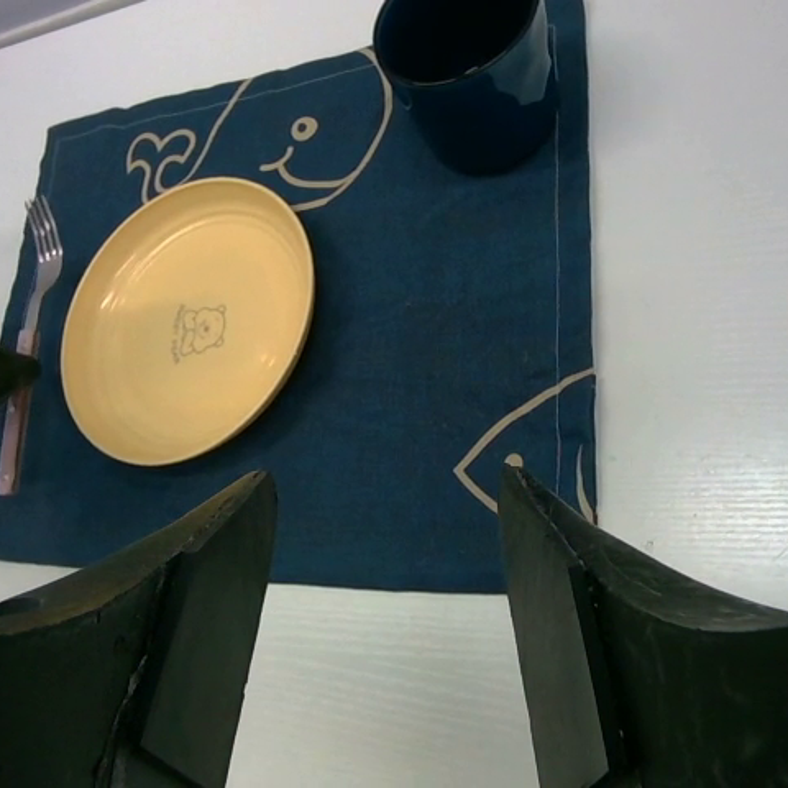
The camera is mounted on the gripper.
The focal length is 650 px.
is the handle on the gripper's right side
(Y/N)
N.
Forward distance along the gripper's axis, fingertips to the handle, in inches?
8.1 inches.
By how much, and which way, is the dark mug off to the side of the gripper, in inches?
Right: 1.6 inches.
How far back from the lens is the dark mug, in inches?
12.9 inches.
